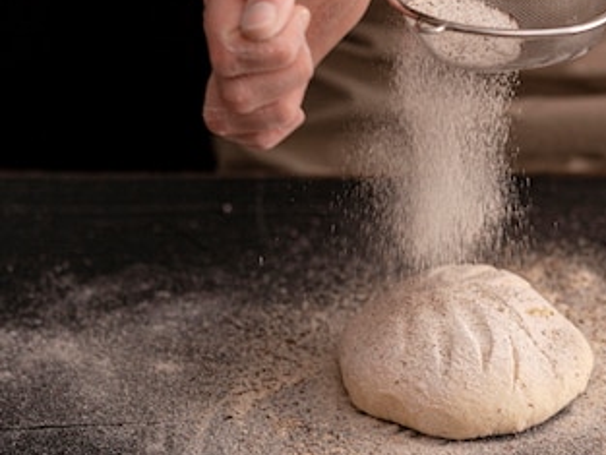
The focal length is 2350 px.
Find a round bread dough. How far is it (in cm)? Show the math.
Position in the image: (463, 355)
Edge pixels: (337, 351), (593, 357)
Apparent span = sqrt((593 - 337)^2 + (357 - 351)^2) = 256 px
Physical span: about 11.4 cm
Depth = focal length * physical span / apparent span = 2350 * 11.4 / 256 = 104.6 cm
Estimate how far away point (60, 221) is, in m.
1.202
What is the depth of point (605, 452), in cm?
101.3
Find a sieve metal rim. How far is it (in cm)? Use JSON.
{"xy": [500, 31], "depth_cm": 102.4}
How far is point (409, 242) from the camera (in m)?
1.163
